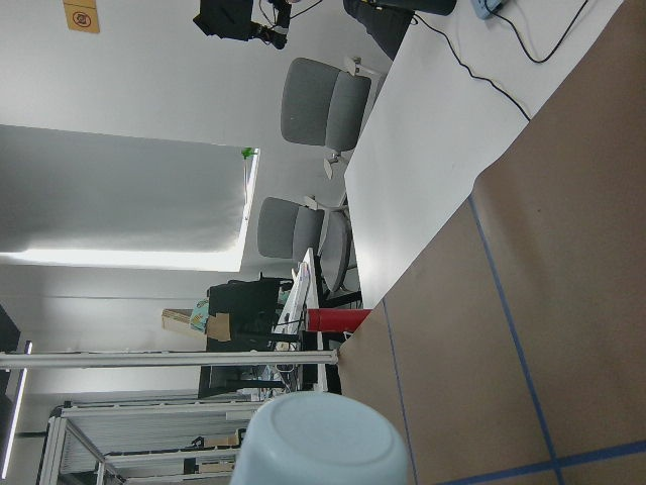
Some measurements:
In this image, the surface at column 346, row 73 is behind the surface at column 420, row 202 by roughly 1127 mm.
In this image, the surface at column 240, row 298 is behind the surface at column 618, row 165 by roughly 1660 mm.
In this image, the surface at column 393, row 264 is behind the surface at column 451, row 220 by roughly 486 mm.
